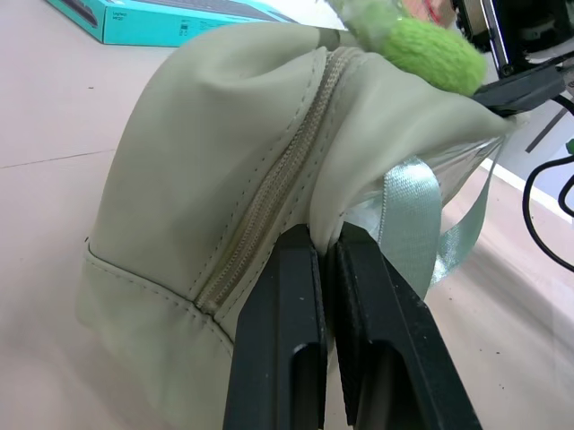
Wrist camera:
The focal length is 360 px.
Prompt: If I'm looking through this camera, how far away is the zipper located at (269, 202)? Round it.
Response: 10cm

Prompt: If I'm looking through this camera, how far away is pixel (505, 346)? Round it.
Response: 27cm

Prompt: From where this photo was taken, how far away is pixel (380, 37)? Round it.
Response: 12cm

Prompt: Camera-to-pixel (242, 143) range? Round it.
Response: 10cm

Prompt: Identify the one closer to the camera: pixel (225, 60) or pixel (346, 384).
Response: Pixel (346, 384)

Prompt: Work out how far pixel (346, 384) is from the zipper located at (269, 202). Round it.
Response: 5cm

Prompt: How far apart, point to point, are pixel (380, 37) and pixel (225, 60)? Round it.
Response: 5cm

